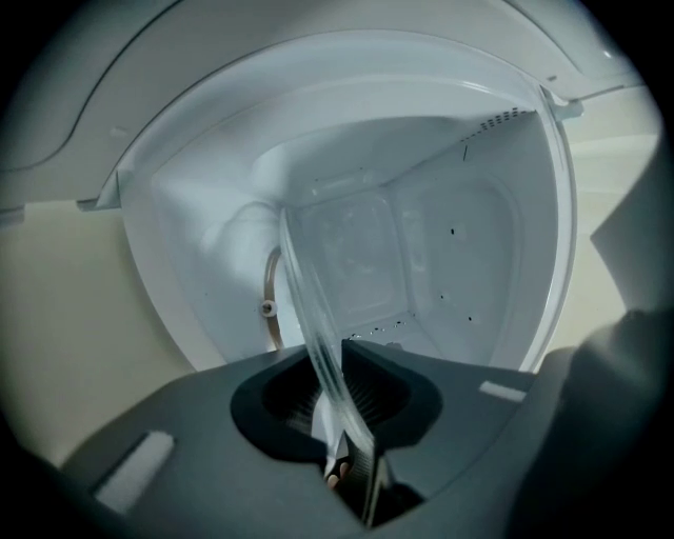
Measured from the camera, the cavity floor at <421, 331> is 28 centimetres away.
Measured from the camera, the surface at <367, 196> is 27 centimetres away.
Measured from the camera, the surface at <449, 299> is 20 centimetres away.
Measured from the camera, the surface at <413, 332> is 28 centimetres away.
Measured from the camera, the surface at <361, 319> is 34 centimetres away.
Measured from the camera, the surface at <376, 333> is 31 centimetres away.
